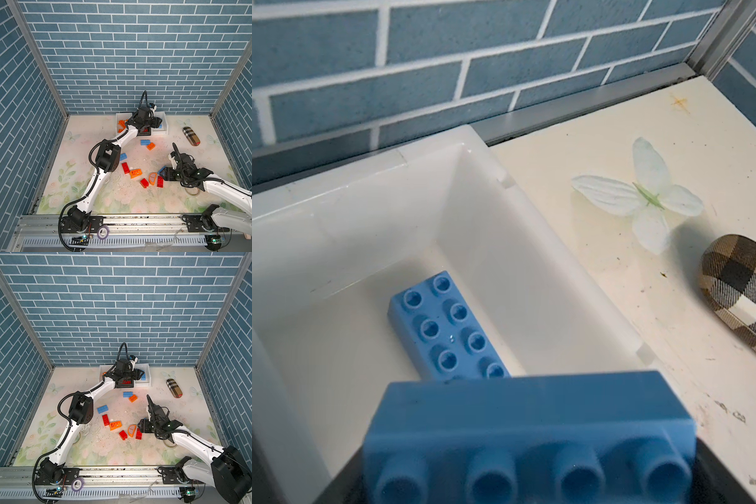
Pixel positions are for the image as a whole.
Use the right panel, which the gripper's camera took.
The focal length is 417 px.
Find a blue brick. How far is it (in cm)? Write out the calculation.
Position in the image: (529, 455)
Endpoints: (363, 462), (694, 462)
Apparent span = 694 − 363 = 331 px
Physical span ≈ 5.6 cm
Depth = focal length × physical span ÷ apparent span = 417 × 5.6 ÷ 331 = 7.1 cm
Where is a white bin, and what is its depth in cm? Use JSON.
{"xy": [350, 220], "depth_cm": 17.4}
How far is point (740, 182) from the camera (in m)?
0.387
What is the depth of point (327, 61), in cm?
21.6
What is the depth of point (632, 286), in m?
0.280
